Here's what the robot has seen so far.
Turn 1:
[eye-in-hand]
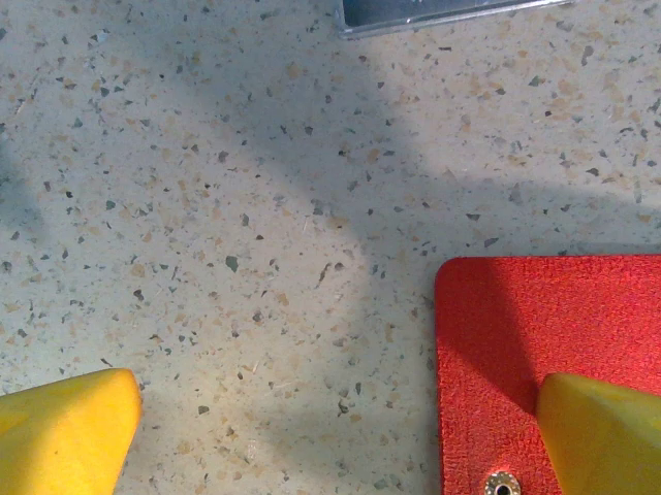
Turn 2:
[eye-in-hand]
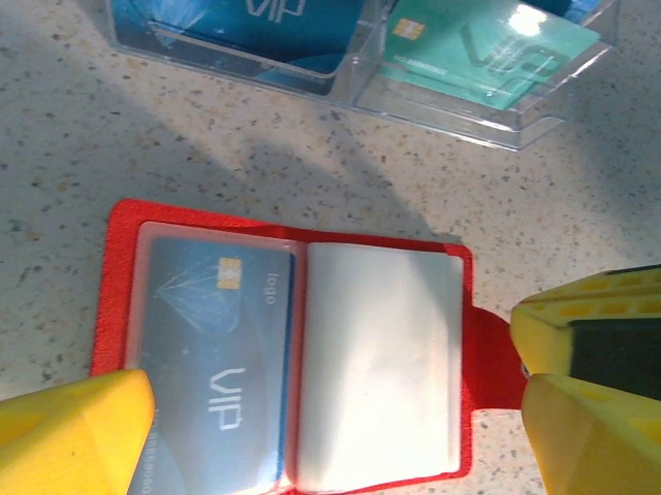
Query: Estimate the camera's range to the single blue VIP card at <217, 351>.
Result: 14.4 cm
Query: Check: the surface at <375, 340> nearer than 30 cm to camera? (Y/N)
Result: Y
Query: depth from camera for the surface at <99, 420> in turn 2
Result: 7.4 cm
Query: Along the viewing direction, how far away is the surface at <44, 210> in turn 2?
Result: 13.9 cm
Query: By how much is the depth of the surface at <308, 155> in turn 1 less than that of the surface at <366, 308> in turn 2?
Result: 6.1 cm
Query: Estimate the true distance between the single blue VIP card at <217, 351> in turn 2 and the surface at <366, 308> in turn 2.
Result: 6.1 cm
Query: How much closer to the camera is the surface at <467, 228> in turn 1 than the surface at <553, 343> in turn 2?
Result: 3.2 cm
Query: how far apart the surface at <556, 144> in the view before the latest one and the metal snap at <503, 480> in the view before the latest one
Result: 8.3 cm
